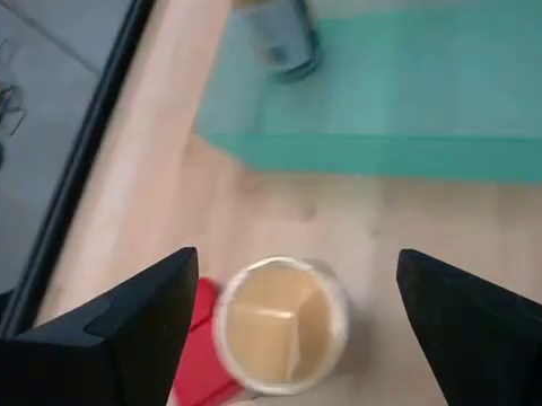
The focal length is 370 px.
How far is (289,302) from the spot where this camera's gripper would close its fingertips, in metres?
0.06

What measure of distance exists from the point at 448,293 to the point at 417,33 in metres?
0.30

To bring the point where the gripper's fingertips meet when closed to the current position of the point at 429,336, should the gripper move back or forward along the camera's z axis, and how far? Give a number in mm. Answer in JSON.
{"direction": "back", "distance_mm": 18}

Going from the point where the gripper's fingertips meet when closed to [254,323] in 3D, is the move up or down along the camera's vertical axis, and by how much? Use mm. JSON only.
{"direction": "down", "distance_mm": 32}

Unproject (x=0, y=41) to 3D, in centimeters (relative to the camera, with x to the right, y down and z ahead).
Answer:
(-172.6, -103.4, 229.2)

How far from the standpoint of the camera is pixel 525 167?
223mm

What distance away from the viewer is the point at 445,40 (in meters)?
0.30

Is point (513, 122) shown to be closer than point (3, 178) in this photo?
Yes

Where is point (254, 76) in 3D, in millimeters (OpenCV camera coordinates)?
(-16, -121, 350)

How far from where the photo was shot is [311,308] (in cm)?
15.7

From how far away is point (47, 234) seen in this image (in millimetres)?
354

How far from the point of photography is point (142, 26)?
44.8cm

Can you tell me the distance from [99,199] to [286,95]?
21.3 centimetres

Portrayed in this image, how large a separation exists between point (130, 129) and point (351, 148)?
0.848 ft

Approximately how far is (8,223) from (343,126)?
1869mm

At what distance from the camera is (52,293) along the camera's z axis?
345mm

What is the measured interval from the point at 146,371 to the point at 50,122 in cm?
211.0

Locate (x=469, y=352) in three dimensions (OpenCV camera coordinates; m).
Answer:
(0.042, 0.032, 0.077)

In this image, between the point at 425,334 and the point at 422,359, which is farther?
the point at 422,359

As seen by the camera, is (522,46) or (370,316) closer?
(370,316)

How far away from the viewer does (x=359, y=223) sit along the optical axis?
272mm

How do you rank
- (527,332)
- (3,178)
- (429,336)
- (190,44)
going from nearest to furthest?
(527,332), (429,336), (190,44), (3,178)

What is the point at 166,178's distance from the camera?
1.149 feet

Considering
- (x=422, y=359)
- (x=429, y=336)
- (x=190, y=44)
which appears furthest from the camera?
(x=190, y=44)

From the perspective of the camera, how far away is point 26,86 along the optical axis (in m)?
2.02

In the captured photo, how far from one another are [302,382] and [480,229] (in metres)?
0.17

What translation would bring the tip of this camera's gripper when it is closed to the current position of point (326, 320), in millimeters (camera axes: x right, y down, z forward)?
(15, 29, 43)
